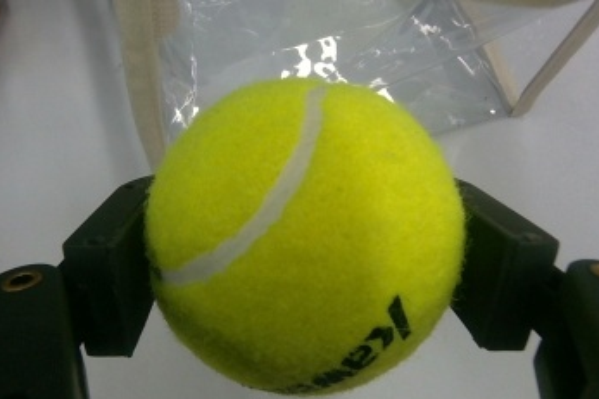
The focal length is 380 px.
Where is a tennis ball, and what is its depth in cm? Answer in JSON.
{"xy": [302, 234], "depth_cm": 6.3}
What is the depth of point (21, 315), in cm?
6.3
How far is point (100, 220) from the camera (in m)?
0.08
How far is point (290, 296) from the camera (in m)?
0.06
